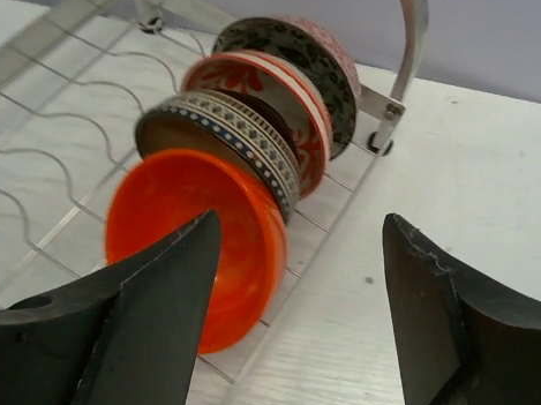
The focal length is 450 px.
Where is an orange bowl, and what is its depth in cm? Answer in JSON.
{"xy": [177, 185], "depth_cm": 26.2}
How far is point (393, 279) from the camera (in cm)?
13.0
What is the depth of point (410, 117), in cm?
43.7
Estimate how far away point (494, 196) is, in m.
0.406
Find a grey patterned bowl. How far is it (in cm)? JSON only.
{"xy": [208, 121], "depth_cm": 23.8}
